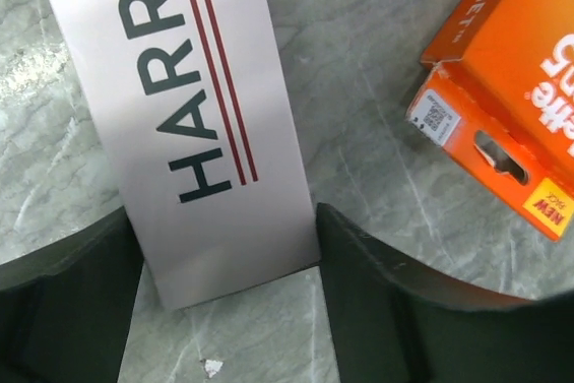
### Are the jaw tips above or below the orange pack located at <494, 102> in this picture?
Below.

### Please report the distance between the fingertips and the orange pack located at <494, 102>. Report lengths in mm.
Roughly 106 millimeters.

